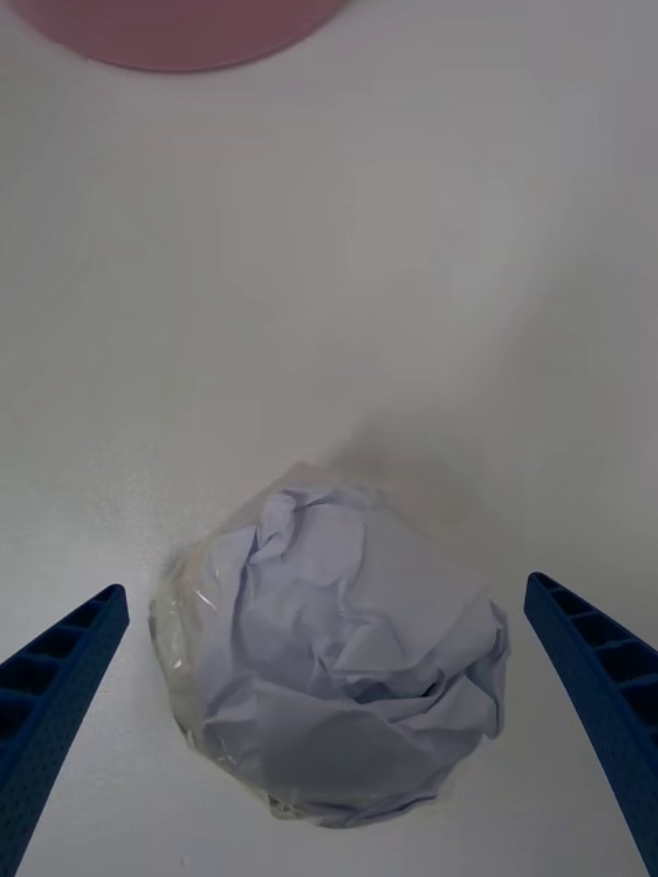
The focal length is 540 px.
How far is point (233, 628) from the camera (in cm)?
9.5
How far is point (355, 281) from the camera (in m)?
0.172
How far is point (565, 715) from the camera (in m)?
0.159
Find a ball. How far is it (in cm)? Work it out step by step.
Pixel: (337, 659)
Edges: (226, 771), (428, 540)
Apparent size = √((428 - 226)² + (771 - 540)²) = 307 px
True size ≈ 5.5 cm
Depth = focal length × true size / apparent size = 540 × 5.5 / 307 = 9.7 cm
